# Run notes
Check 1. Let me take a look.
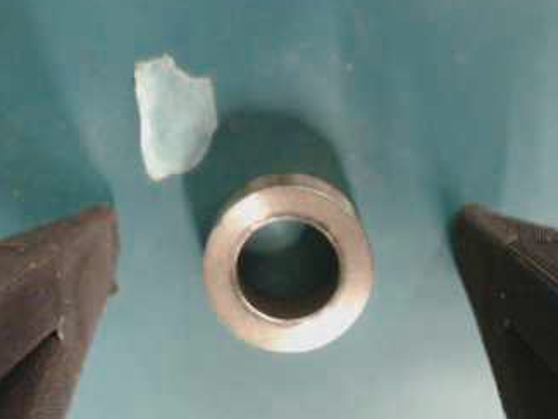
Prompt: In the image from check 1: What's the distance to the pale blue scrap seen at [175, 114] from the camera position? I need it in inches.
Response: 6.4 inches

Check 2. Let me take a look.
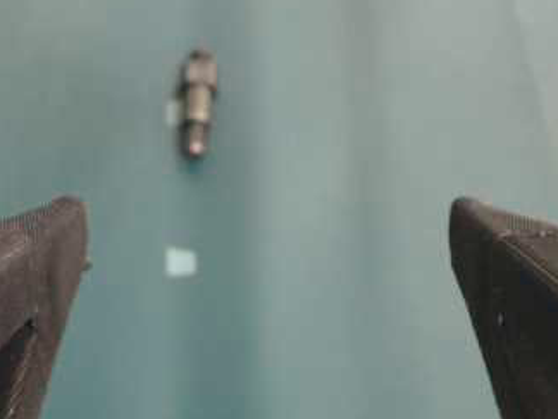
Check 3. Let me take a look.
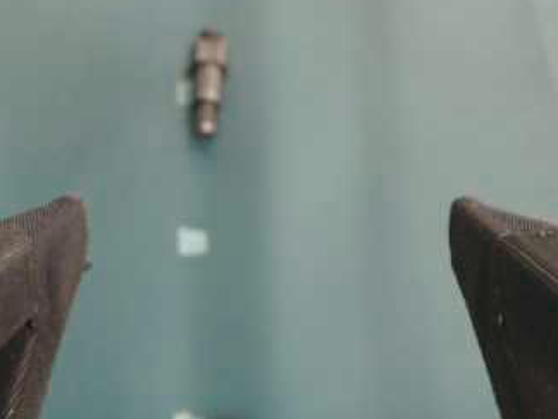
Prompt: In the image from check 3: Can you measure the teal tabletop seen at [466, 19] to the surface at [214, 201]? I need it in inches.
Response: 7.0 inches

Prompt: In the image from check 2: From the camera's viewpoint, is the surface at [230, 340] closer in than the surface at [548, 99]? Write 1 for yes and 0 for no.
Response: 1

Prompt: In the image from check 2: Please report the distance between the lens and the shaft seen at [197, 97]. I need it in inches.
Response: 19.8 inches

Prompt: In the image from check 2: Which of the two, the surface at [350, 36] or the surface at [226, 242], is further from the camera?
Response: The surface at [350, 36]

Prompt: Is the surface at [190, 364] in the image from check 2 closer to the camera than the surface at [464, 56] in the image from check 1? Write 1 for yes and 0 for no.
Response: 0

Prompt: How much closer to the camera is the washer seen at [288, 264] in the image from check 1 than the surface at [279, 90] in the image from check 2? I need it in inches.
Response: 14.2 inches

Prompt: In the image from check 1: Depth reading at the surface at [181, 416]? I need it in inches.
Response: 6.9 inches

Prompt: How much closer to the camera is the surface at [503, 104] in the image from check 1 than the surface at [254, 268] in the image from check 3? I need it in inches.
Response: 11.4 inches

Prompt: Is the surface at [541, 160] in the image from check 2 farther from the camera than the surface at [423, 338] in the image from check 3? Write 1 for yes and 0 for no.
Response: 1

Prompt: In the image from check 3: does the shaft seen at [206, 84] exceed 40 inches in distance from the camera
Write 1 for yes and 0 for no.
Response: 0

